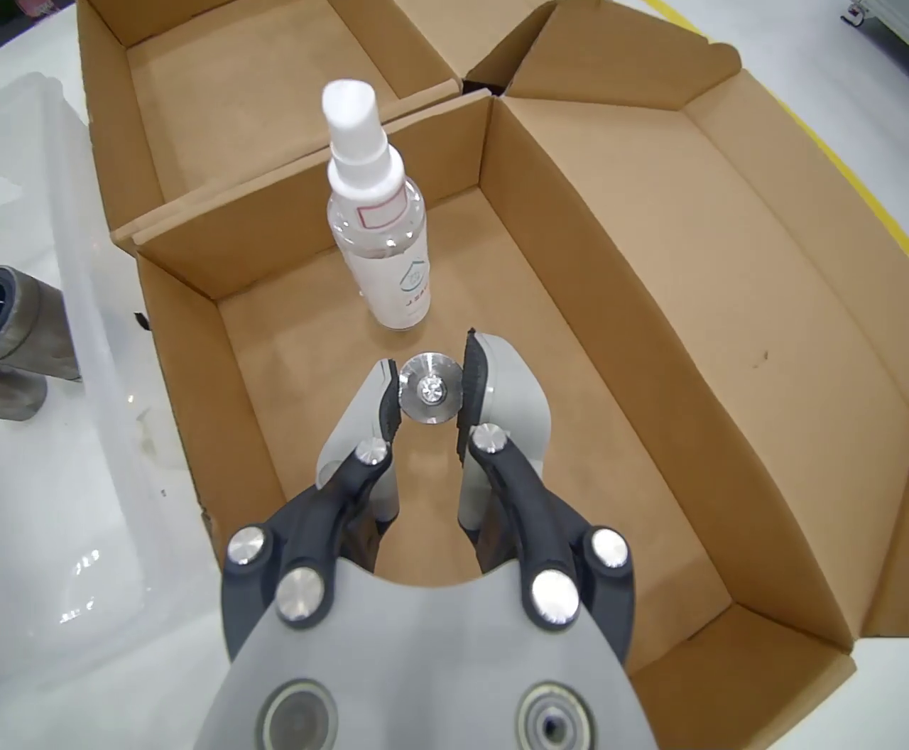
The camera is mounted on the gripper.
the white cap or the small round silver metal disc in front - The white cap.
